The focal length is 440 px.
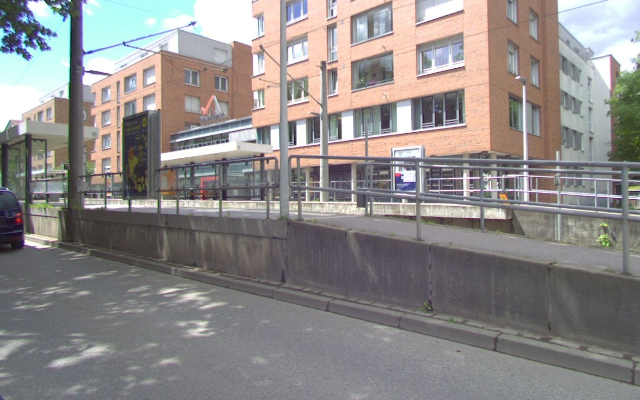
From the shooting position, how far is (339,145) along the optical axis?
27245 mm

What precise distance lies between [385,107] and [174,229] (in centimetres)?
1912

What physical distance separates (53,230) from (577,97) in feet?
129

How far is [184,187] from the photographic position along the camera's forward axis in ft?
27.4

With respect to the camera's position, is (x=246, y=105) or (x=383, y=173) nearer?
(x=383, y=173)

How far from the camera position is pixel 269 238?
646cm

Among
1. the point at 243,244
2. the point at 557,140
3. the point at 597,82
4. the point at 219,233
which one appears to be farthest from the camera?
the point at 597,82

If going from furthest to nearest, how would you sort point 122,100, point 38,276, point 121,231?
point 122,100, point 121,231, point 38,276

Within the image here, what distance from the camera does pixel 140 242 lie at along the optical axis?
9.47 meters

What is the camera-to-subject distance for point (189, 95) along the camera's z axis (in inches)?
1799

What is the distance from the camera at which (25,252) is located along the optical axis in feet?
36.8

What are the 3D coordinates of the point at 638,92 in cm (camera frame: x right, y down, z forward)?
(1965, -643, 2597)

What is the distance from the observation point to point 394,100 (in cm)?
2424

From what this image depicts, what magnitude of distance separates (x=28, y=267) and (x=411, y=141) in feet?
60.4

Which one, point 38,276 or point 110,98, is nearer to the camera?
point 38,276

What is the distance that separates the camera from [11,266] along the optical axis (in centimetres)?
967

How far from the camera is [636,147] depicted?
1123 inches

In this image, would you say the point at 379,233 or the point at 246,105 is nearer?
the point at 379,233

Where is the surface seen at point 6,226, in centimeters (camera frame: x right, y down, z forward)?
(-721, 58, 1052)

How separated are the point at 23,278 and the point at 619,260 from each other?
29.9 feet

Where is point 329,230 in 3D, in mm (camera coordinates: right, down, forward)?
(125, 383, 5630)

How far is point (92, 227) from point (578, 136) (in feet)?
124

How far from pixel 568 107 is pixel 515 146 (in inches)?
629
